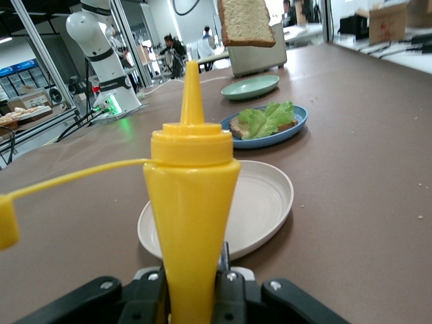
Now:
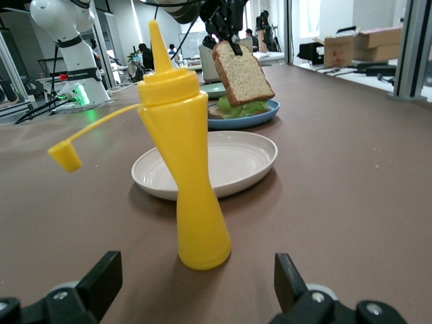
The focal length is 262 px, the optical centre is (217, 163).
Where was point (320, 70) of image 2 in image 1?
[364, 49]
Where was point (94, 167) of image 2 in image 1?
[113, 202]
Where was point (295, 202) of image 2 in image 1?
[309, 272]
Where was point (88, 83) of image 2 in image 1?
[119, 92]
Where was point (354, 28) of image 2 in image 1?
out of view
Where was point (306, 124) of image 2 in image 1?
[337, 139]
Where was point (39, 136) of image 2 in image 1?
[74, 156]
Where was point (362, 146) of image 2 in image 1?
[404, 178]
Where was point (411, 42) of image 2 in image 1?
out of view
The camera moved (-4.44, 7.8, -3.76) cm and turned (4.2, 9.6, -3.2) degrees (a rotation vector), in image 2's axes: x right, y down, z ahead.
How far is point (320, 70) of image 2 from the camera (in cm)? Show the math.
In image 1: (364, 49)
Lens distortion: small
With the camera's turn undone = (364, 49) rotated by (-4.2, -9.6, 3.2) degrees = (313, 85)
Disparity in y = 85 - 70 = 15 px
Pixels from centre = 85 - 163 = -78 px
Depth = (focal length * move down - pixels from centre * move ahead) / disparity = (262 * 7.8 - (-78) * (-3.76)) / 15 = (2043.6 - 293.28) / 15 = 1750.32 / 15 = 116.7 cm
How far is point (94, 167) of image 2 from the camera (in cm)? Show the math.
In image 1: (113, 202)
Lens distortion: small
With the camera's turn undone = (113, 202) rotated by (-4.2, -9.6, 3.2) degrees = (53, 218)
Disparity in y = 218 - 167 = 51 px
Pixels from centre = 218 - 163 = 55 px
Depth = (focal length * move down - pixels from centre * move ahead) / disparity = (262 * 7.8 - 55 * (-3.76)) / 51 = (2043.6 - (-206.8)) / 51 = 2250.4 / 51 = 44.1 cm
